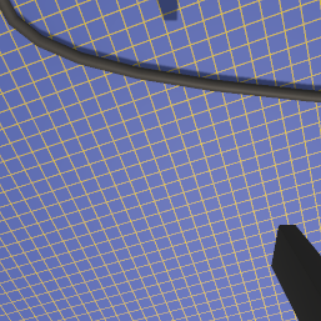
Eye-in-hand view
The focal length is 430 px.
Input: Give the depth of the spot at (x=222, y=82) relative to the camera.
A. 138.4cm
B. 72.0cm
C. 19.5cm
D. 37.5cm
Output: C.
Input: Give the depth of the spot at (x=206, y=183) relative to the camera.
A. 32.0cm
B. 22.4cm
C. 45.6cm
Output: B.
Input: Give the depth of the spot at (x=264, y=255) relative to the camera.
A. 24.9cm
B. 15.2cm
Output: A.
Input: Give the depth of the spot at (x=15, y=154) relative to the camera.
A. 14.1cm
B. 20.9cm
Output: B.
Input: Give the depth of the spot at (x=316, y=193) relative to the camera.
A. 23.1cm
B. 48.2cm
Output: A.
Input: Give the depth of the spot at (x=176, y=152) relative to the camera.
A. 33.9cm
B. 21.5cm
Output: B.
